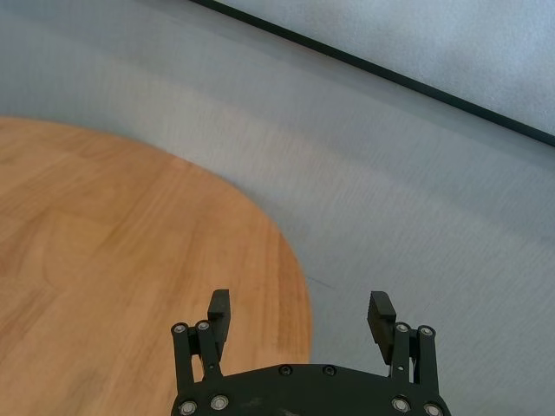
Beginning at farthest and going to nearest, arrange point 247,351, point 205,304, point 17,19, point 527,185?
point 17,19 > point 527,185 > point 205,304 > point 247,351

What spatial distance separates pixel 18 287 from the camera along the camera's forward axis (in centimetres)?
28.4

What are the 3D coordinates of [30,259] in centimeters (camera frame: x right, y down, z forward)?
(-22.7, 4.6, 31.2)

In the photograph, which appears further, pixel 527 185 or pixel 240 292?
pixel 527 185

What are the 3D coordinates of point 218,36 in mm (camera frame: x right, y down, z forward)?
(-88, -255, 501)

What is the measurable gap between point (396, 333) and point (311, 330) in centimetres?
23.2

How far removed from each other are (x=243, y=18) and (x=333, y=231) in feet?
1.145

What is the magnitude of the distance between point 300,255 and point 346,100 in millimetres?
275

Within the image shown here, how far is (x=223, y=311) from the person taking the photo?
0.498ft

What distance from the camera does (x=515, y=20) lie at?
38.7cm

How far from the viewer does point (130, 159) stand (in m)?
0.539

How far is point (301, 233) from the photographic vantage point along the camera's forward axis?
1.962ft

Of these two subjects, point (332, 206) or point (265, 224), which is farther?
point (332, 206)

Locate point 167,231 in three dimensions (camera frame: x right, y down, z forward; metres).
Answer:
(-0.133, 0.027, 0.415)

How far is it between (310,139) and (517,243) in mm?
343

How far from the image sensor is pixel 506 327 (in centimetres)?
56.1

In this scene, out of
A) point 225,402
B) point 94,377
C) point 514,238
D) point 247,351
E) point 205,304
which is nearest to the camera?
point 225,402

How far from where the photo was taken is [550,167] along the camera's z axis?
1.475 ft

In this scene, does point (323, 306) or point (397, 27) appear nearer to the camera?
point (397, 27)

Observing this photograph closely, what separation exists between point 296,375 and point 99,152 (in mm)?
517

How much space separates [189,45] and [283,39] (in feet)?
0.485

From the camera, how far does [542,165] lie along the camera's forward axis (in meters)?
0.451

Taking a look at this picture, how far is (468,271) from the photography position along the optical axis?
541 mm
